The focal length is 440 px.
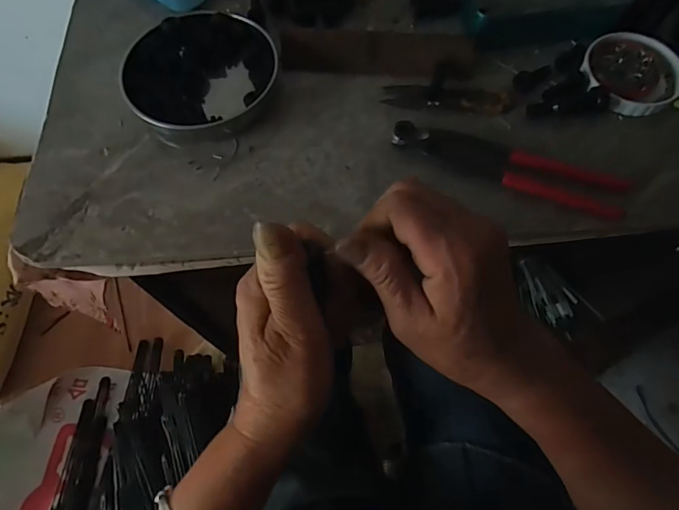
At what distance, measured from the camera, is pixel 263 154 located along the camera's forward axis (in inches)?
15.62

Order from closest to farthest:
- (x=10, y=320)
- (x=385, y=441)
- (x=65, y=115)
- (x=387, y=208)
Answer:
(x=387, y=208) → (x=65, y=115) → (x=385, y=441) → (x=10, y=320)

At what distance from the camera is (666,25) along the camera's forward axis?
470 millimetres

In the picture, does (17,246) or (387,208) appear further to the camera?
(17,246)

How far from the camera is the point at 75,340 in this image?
1.160 metres

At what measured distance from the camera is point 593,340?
103.5 centimetres

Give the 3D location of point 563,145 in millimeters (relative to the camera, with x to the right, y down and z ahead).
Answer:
(202, -99, 399)

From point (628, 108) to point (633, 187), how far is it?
0.086 meters

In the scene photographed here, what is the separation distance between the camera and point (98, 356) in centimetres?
115.6

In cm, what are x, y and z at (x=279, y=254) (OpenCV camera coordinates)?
(-2.8, 0.0, 20.4)

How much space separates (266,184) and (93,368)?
962mm

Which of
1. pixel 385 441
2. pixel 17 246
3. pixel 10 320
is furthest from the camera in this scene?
pixel 10 320

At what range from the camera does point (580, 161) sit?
39.1 cm

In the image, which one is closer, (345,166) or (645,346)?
(345,166)

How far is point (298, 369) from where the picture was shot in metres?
0.216

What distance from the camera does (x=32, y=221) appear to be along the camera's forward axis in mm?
369

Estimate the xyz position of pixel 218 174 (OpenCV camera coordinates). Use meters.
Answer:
(-0.106, -0.070, 0.387)

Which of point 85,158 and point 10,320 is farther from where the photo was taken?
point 10,320

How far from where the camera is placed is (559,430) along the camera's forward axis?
239 mm

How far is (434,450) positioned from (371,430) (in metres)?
0.069

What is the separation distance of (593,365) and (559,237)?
0.853m

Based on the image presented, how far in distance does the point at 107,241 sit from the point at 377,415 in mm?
323

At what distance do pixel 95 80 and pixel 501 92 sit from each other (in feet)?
1.299
